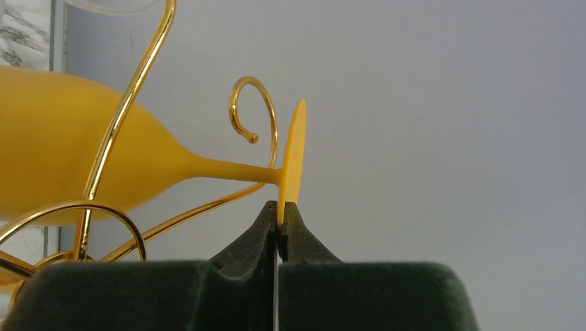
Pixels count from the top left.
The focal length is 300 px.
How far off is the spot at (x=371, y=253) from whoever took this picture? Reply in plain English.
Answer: The camera sees the spot at (x=371, y=253) at a depth of 28.4 centimetres.
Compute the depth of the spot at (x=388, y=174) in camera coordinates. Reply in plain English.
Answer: The camera sees the spot at (x=388, y=174) at a depth of 27.8 centimetres.
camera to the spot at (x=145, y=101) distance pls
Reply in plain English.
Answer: The estimated depth of the spot at (x=145, y=101) from the camera is 37.3 centimetres.
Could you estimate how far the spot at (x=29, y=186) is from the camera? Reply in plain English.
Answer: Measured from the camera, the spot at (x=29, y=186) is 11.7 centimetres away.
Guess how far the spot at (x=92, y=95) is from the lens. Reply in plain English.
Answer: The distance between the lens and the spot at (x=92, y=95) is 13.1 centimetres.
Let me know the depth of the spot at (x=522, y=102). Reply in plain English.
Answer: From where the picture was taken, the spot at (x=522, y=102) is about 23.8 centimetres away.
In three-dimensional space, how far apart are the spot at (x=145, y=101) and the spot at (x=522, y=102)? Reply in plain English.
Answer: The distance from the spot at (x=145, y=101) to the spot at (x=522, y=102) is 39.1 centimetres.
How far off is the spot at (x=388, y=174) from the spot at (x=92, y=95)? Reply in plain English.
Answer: The spot at (x=92, y=95) and the spot at (x=388, y=174) sit about 23.2 centimetres from each other.
